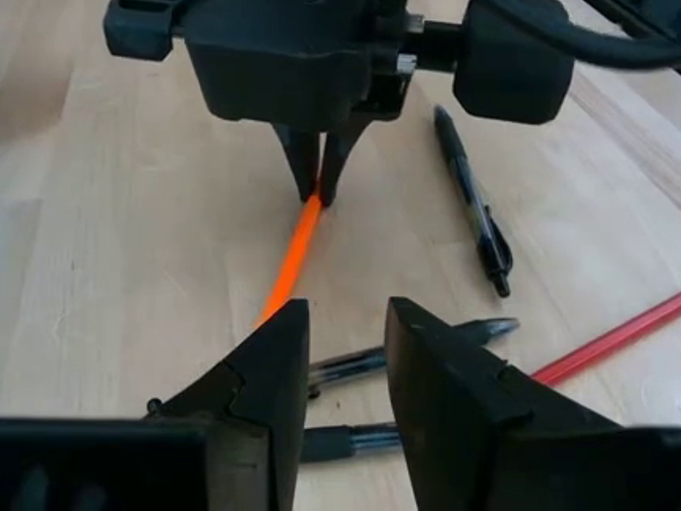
Question: Hey, if I nudge the gripper 10 cm forward, are the fingertips going to end up past the red pencil at (x=618, y=338)? Yes or no?
Answer: Yes.

Question: To open up space between the gripper and the red pencil at (x=618, y=338), which way should the gripper move sideways?
Answer: Left.

Question: down or up in the image to keep the gripper away from the red pencil at (x=618, y=338)?
Answer: Up.

